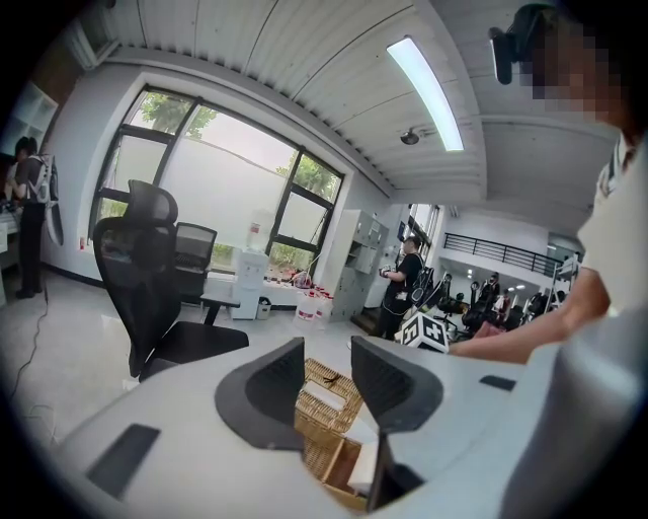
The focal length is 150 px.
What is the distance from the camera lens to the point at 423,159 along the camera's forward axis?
1878 mm

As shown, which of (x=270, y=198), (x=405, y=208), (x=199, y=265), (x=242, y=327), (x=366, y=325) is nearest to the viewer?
(x=199, y=265)

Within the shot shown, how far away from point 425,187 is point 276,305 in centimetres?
350.4

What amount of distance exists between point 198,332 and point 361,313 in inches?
107.15

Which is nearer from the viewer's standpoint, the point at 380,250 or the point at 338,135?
the point at 338,135

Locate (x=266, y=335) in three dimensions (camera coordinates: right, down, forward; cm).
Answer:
(-68.9, 86.7, 161.2)

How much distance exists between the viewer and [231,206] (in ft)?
6.108

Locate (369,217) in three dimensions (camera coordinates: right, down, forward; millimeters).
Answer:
(699, -703, 2373)

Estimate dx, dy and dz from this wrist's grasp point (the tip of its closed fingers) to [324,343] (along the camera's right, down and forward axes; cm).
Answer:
(-2.6, 101.8, 173.1)

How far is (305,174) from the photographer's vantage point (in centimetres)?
234.2

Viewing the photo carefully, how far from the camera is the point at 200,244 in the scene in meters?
1.398

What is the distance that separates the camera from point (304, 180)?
2363 mm

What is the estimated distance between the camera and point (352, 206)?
266.8 cm

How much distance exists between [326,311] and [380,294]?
142.2 cm

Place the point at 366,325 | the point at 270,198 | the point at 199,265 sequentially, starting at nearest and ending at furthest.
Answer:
the point at 199,265 < the point at 270,198 < the point at 366,325

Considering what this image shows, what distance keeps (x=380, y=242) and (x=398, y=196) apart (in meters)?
1.353

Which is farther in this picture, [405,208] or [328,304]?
[405,208]

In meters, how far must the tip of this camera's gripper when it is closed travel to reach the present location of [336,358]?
1.851

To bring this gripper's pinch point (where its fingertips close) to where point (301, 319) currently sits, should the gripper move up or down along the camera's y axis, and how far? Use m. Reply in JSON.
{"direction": "down", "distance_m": 0.747}

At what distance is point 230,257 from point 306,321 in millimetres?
1434

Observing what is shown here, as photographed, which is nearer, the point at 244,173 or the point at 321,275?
the point at 244,173

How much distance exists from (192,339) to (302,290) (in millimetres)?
1835

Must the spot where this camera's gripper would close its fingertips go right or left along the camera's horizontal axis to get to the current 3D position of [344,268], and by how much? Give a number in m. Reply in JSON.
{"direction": "right", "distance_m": 0.281}

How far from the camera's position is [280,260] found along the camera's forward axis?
2444 millimetres

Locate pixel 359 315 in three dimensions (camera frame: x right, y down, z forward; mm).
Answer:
(653, 1058, 2798)

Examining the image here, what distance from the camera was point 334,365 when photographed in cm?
147.9

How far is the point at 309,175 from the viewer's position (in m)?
2.391
